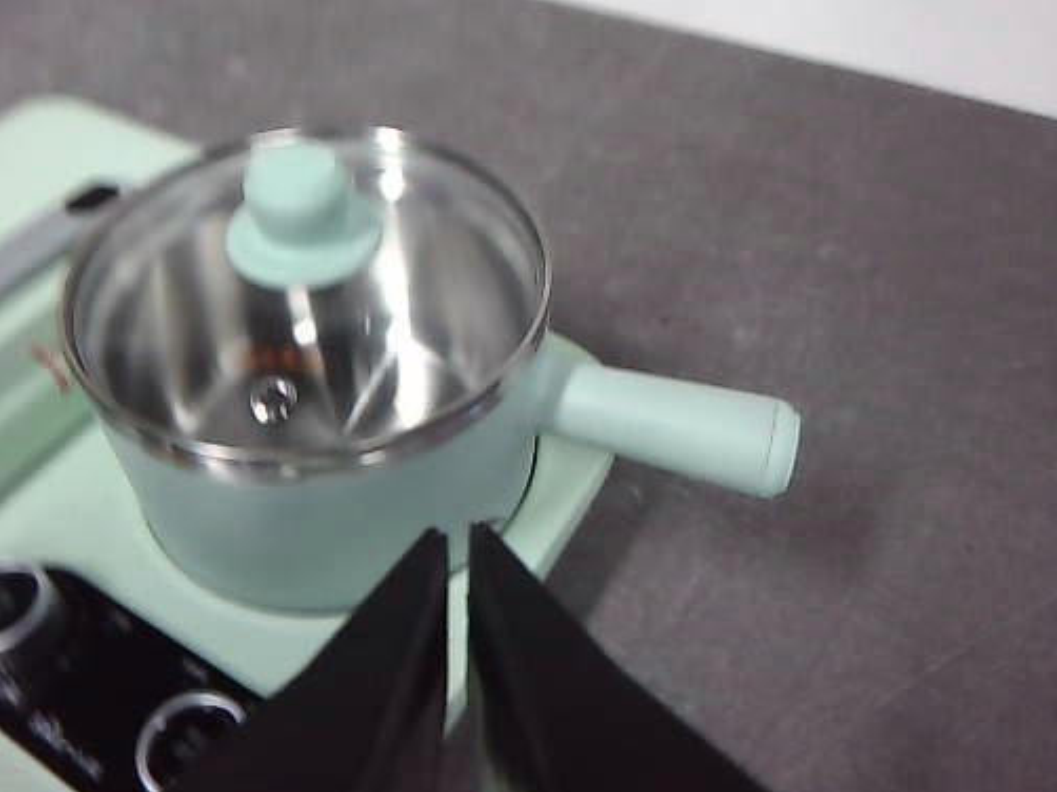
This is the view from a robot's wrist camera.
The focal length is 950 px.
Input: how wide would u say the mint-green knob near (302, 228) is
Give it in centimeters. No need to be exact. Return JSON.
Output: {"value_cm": 5}
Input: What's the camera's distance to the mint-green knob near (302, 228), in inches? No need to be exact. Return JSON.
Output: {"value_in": 11}
